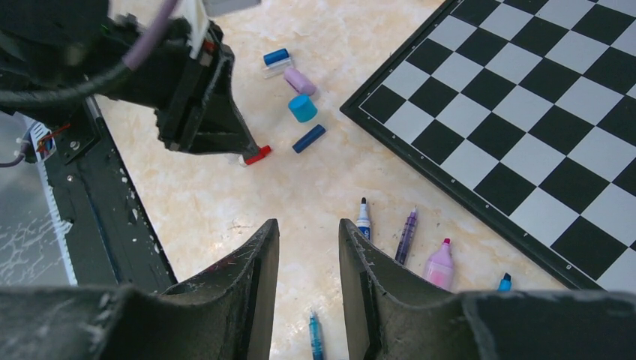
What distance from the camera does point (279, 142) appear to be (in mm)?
390

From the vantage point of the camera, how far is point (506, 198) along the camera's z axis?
0.273 meters

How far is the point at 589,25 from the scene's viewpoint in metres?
0.298

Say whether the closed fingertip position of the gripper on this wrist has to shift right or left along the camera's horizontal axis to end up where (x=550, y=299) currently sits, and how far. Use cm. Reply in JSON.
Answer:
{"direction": "right", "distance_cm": 2.9}

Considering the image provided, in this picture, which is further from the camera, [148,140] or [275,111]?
[148,140]

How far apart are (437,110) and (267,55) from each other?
0.765 ft

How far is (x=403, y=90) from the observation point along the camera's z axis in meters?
0.337

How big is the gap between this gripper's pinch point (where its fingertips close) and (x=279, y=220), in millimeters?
212

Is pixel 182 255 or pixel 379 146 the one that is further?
pixel 182 255

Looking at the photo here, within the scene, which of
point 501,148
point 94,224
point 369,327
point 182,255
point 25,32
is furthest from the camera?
point 94,224

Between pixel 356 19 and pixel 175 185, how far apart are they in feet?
1.041

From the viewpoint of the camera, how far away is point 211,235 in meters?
0.377

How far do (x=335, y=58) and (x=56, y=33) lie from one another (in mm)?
302

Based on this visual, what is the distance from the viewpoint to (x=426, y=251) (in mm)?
298

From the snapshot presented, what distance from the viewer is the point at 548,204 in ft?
0.858

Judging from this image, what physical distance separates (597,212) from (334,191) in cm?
22.2

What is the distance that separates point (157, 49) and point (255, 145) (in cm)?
13.9

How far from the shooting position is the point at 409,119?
12.77 inches

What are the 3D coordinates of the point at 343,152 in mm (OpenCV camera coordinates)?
(28, -33, 359)

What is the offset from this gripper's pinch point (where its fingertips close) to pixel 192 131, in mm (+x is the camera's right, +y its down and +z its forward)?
(-104, -64, 130)

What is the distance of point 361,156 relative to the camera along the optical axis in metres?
0.351

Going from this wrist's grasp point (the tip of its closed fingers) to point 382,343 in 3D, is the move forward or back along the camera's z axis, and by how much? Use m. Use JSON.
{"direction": "back", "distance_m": 0.089}

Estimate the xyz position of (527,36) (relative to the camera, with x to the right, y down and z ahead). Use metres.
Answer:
(0.205, -0.143, 0.314)

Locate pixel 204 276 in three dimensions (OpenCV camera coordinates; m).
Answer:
(-0.030, 0.025, 0.084)

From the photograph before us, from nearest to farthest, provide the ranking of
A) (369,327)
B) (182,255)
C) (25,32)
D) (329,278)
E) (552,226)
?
(369,327), (25,32), (552,226), (329,278), (182,255)

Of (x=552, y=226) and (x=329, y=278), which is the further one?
(x=329, y=278)

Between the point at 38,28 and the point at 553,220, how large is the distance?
0.353m
